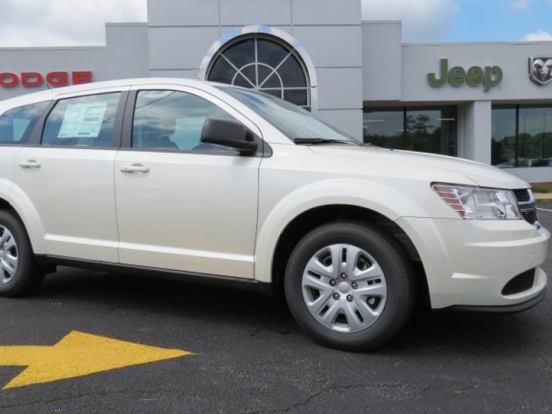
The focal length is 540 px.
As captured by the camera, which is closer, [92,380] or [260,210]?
[92,380]

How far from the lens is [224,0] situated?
55.7 feet

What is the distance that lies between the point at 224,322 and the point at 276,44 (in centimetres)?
1445

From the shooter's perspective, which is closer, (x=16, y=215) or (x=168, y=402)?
(x=168, y=402)

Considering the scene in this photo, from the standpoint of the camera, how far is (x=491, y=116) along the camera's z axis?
21596 mm

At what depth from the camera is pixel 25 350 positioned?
3.40 metres

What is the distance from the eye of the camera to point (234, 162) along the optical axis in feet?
11.8

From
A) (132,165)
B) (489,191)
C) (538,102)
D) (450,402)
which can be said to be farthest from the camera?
(538,102)

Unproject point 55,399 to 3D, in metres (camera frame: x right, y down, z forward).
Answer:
(-1.12, 0.98, 2.69)

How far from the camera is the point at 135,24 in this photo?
1895 cm

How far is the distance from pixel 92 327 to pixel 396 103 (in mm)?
18377

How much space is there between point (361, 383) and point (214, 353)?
0.96 m

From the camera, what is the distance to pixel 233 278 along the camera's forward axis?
11.8 feet

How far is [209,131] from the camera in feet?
11.0

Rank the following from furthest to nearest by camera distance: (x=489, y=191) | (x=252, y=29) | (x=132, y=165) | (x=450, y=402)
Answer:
(x=252, y=29), (x=132, y=165), (x=489, y=191), (x=450, y=402)

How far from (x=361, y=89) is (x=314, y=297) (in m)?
14.9

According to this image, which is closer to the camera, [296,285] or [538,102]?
[296,285]

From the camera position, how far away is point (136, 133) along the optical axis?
4.08 m

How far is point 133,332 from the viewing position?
3749 mm

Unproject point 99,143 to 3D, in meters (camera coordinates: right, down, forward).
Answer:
(-1.38, -0.49, 4.20)

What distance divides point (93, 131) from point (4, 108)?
1.27m

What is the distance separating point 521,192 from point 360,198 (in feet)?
3.46

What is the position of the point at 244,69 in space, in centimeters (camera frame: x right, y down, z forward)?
(-99, -437, 1710)
